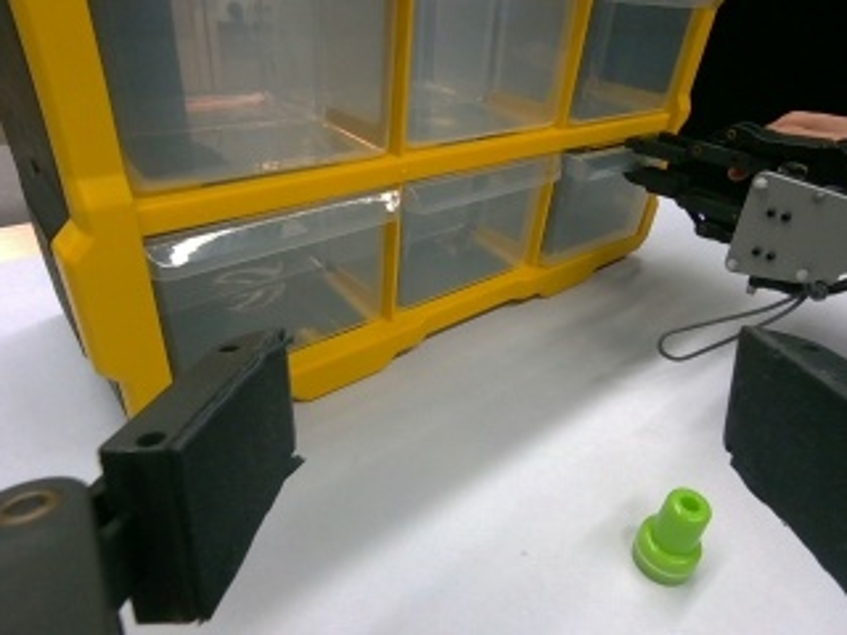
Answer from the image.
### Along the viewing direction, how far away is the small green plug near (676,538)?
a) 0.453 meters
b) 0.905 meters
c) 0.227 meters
c

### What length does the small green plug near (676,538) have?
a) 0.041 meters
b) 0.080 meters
a

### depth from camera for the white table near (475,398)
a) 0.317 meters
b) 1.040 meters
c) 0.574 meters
a

